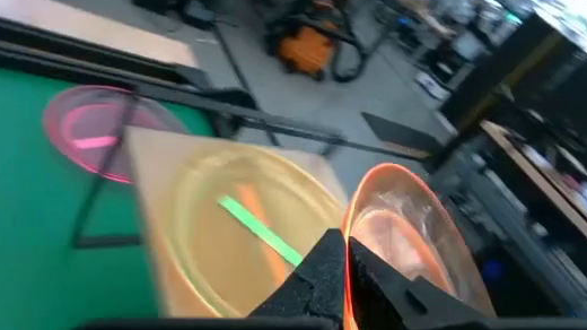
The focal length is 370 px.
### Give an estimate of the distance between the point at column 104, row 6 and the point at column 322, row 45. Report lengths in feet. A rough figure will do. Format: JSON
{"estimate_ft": 5}

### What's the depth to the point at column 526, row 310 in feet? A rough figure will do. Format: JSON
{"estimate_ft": 6}

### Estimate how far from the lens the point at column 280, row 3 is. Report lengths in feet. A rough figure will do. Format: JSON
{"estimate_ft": 11}

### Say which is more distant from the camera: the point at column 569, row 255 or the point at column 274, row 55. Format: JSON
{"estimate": "point at column 274, row 55"}

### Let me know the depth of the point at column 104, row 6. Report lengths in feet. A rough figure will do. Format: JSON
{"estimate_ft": 7}

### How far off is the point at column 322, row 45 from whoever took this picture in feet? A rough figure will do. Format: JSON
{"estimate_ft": 10}

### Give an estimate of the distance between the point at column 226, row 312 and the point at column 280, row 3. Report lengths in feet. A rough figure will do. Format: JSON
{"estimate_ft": 11}

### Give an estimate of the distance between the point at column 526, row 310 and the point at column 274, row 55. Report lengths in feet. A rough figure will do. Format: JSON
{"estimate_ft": 8}

